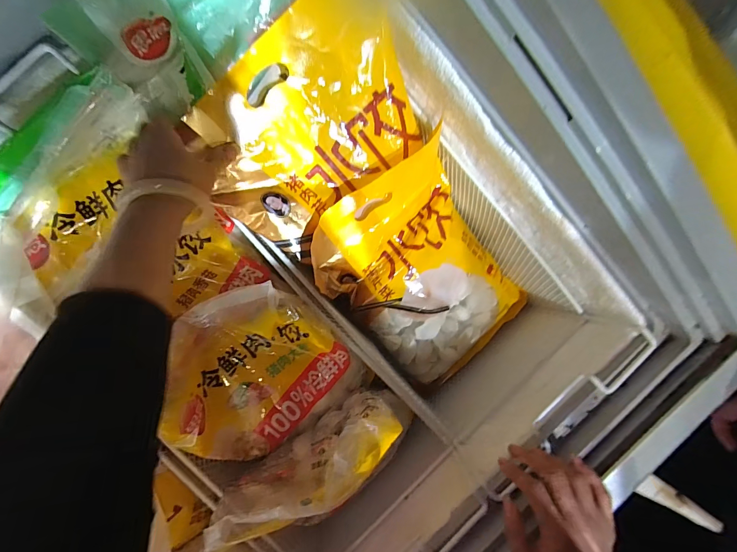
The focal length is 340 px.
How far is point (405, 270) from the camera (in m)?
0.439
